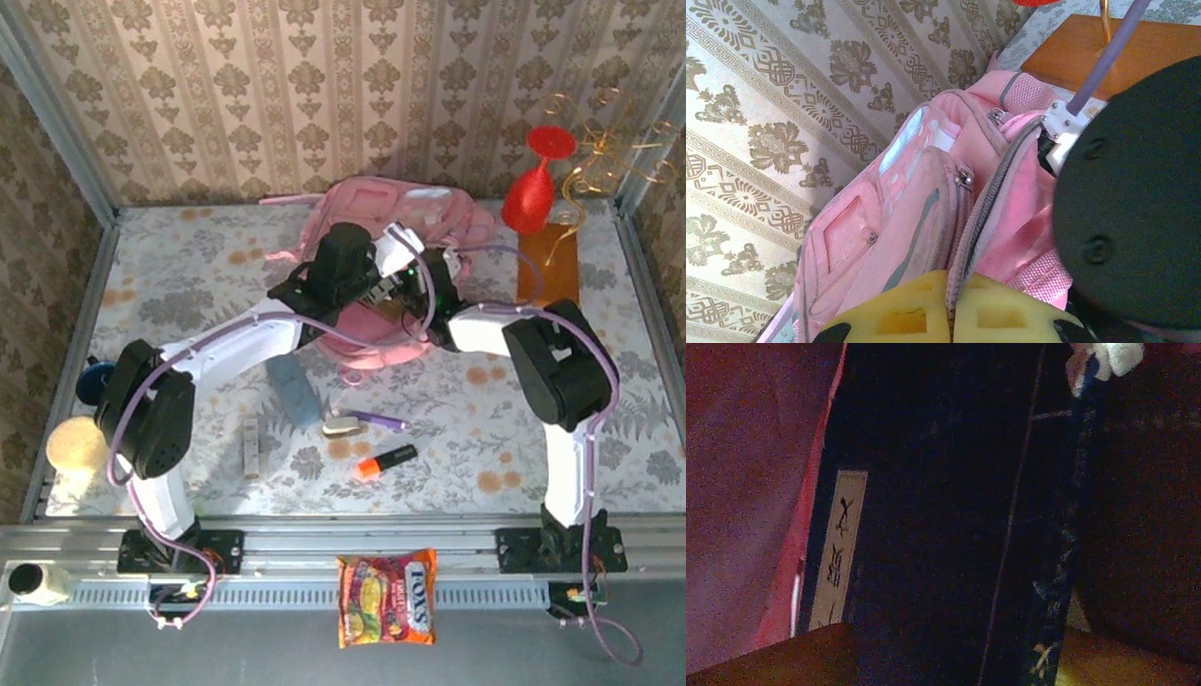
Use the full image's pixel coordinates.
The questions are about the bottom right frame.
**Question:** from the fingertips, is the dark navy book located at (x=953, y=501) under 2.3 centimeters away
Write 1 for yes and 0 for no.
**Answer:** 0

